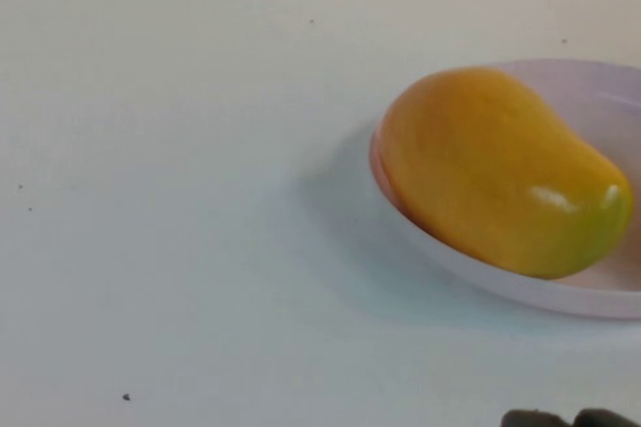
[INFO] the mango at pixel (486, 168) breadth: 6.2 cm
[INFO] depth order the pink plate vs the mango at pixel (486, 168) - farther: the pink plate
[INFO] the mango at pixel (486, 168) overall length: 10.2 cm
